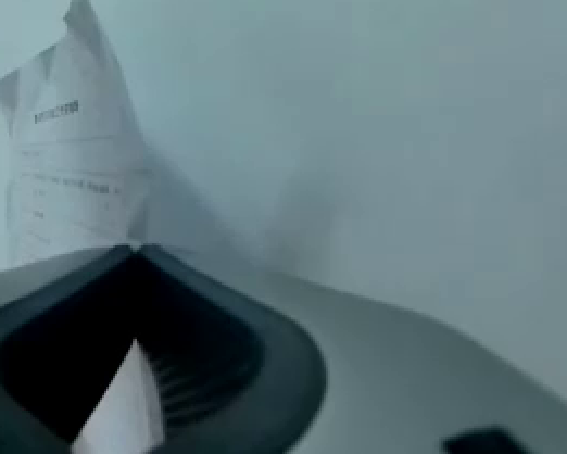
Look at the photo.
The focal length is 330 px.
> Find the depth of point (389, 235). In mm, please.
129
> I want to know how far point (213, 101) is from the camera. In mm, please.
141
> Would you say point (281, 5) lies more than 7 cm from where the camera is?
yes
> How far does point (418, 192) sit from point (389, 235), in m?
0.017
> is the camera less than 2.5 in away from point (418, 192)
no
